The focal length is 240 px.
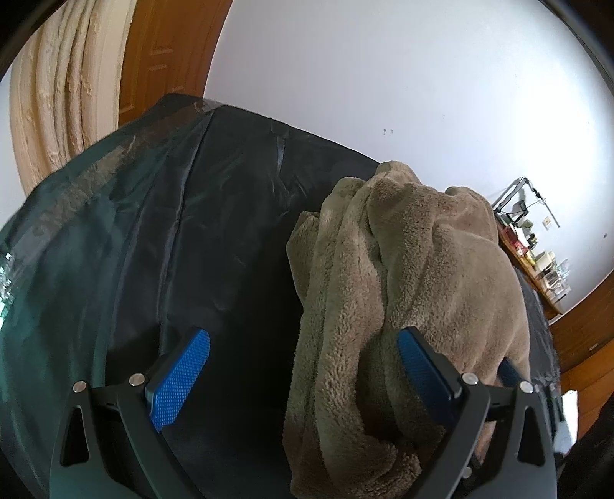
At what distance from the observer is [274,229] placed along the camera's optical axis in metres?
0.220

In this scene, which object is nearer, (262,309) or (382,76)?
(262,309)

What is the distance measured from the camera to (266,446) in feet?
0.367

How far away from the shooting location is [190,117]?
0.298 meters

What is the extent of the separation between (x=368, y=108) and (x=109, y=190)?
4.229ft

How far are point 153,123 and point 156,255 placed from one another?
25.2 cm

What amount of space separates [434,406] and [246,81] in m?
1.463

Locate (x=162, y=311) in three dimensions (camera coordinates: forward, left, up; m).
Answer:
(0.141, 0.096, -0.033)

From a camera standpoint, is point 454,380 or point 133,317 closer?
point 454,380

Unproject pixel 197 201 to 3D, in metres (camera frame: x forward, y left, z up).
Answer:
(0.207, 0.100, 0.059)

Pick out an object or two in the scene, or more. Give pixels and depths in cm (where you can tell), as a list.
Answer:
- plain white wall (384, 77): 89.7 cm
- cream pleated curtain (54, 108)
- cluttered wooden shelf (535, 256)
- brown wooden door (161, 58)

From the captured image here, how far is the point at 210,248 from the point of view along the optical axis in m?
0.184

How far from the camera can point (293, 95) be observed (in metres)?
1.056

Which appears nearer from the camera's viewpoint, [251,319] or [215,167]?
[251,319]

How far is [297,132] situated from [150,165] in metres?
0.258

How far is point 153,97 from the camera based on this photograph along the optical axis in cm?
71.5

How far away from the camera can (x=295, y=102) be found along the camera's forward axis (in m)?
1.088

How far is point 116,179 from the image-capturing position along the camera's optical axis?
0.602ft
